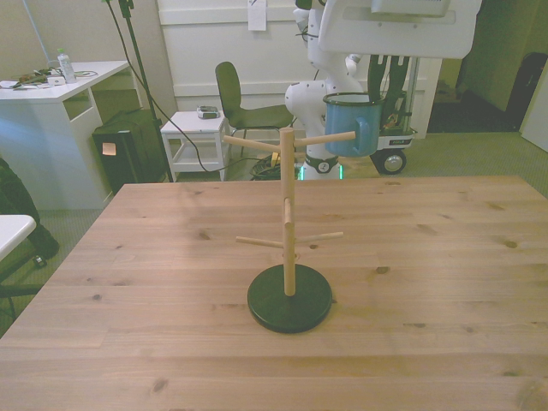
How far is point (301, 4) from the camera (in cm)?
82.5
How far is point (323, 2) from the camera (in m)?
0.815
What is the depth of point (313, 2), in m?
0.816
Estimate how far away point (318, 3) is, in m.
0.821
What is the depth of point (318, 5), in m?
0.828
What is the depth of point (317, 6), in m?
0.832
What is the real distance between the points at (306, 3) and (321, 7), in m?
0.043
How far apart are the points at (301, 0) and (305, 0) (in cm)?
0.8
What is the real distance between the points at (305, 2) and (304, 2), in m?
0.002
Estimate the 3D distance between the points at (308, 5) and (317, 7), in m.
0.025
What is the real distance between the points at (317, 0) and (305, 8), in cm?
3.9
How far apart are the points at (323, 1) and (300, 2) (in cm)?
5.4
